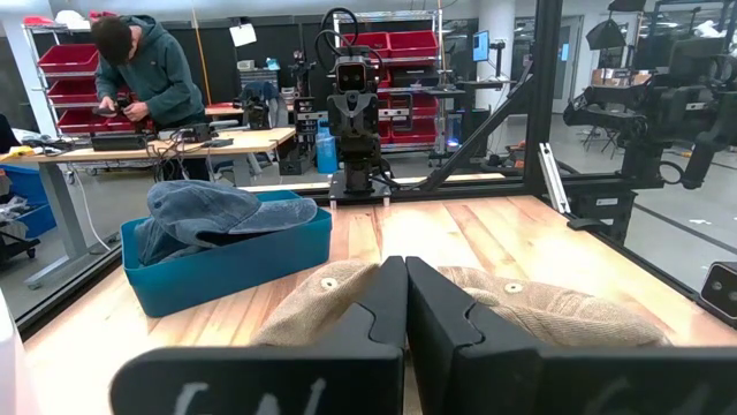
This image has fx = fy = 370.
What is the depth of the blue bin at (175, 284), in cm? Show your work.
Actual span: about 24.6 cm
Opposite edges: (124, 268), (327, 258)
Span in the image = sqrt((327 - 124)^2 + (268 - 258)^2) = 203 px
Depth = focal length * actual span / span in the image = 370 * 24.6 / 203 = 44.8 cm
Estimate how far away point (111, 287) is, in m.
0.497
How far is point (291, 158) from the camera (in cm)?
232.4
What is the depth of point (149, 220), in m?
0.523
